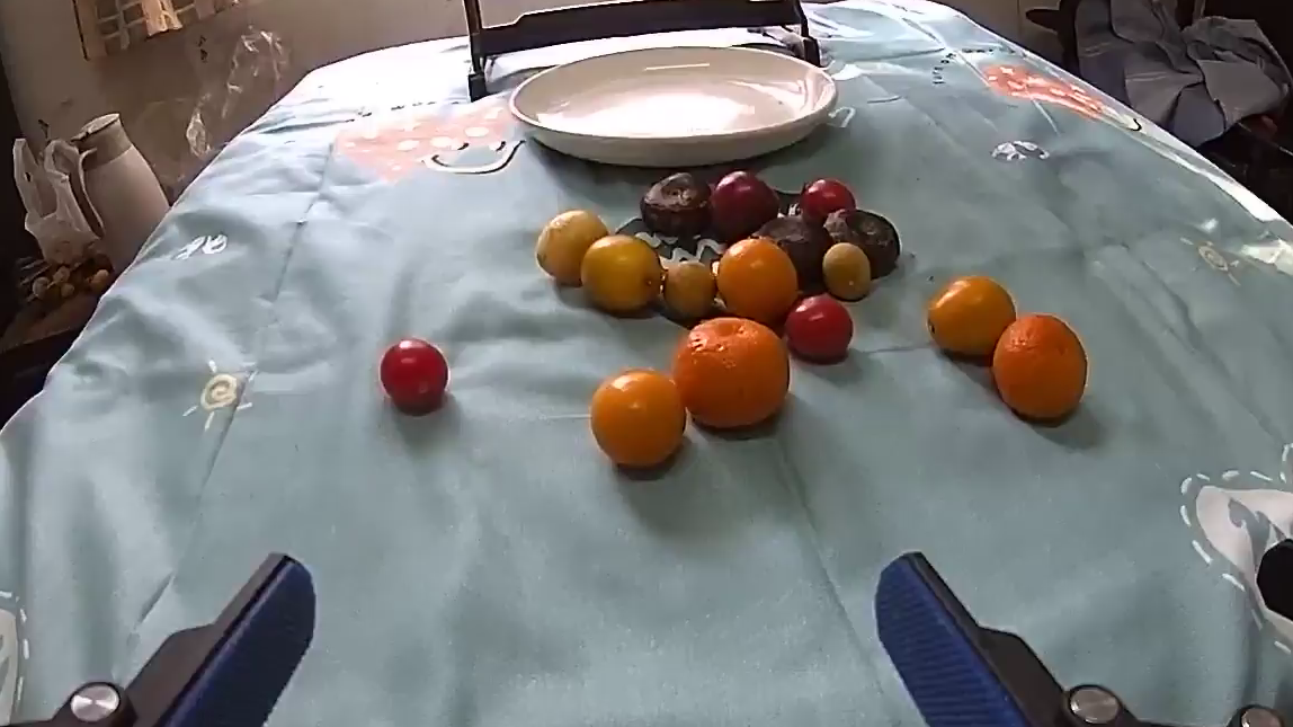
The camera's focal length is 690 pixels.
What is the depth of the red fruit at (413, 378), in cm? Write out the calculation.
Physical size ≈ 3.1 cm
Endpoints: (413, 339), (413, 411)
Apparent size = 411 − 339 = 72 px
Distance = focal length × physical size / apparent size = 690 × 3.1 / 72 = 29.7 cm
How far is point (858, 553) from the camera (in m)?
0.215
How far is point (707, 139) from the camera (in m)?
0.412
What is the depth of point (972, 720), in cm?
7.3
